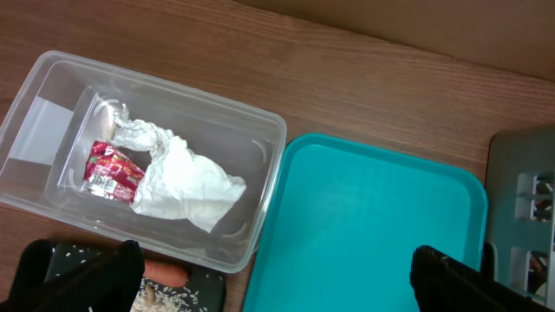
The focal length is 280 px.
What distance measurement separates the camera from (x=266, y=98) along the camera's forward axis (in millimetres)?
442

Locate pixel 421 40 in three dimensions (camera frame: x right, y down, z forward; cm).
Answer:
(22.4, -18.3, 43.9)

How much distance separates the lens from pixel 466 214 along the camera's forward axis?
0.410 meters

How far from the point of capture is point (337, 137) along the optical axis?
1.417 ft

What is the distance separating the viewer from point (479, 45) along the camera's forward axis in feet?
1.359

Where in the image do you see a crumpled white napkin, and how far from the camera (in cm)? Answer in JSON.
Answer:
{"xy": [187, 177], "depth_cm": 37.4}

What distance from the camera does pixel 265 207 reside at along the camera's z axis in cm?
31.4

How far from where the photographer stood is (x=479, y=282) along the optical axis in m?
0.068

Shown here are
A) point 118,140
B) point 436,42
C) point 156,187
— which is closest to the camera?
point 156,187

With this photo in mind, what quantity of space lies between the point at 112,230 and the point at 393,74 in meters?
0.462

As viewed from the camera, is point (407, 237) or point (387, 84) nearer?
point (407, 237)

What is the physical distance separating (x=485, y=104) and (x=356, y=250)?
1.016 feet

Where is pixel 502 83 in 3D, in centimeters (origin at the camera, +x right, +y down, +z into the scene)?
(36.1, -11.8, 44.9)

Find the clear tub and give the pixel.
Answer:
(259, 138)

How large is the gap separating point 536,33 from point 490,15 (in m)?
0.070

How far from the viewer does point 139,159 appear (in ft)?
1.355

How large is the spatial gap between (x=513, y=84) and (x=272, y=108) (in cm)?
39.0

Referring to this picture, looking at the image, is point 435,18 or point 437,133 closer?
point 435,18

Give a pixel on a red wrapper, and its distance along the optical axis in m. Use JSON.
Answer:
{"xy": [110, 170], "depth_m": 0.379}

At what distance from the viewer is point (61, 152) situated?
0.400m
